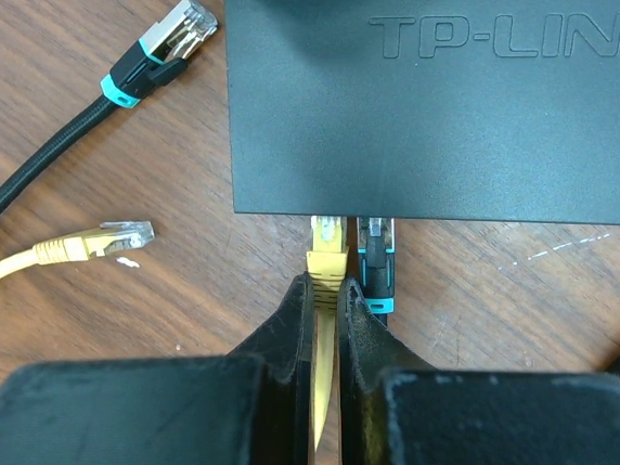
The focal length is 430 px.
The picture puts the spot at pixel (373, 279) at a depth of 13.4 cm.
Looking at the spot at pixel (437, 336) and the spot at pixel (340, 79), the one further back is the spot at pixel (437, 336).
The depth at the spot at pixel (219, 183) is 15.7 cm.
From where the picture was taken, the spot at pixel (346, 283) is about 13.6 cm away.
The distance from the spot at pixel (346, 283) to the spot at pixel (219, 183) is 6.0 cm.
